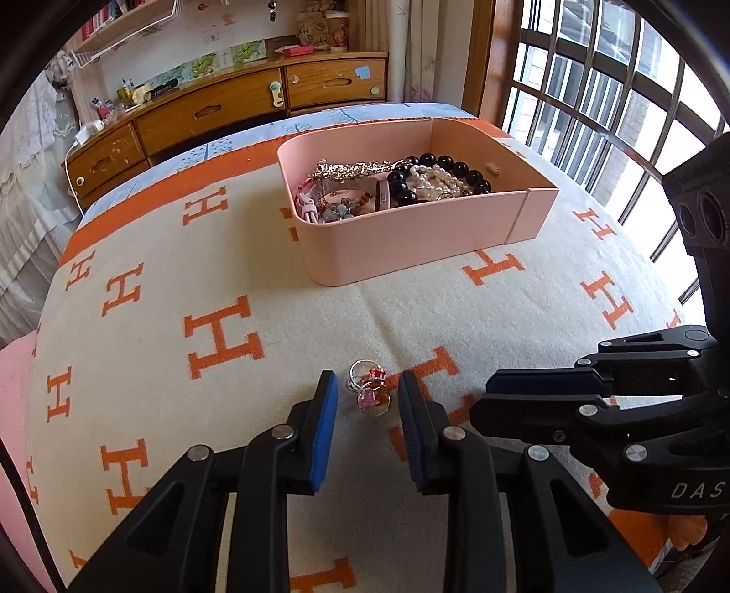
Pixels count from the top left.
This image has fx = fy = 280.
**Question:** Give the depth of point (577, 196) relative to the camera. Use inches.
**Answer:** It's 9.3 in away.

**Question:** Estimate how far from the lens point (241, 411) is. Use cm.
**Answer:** Maybe 12.2 cm.

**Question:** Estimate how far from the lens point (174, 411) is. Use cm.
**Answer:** The depth is 11.9 cm.

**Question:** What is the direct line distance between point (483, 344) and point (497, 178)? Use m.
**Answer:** Close to 0.156 m.

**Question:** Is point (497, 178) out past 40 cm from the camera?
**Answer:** Nope

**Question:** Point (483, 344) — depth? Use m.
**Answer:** Maybe 0.141 m.

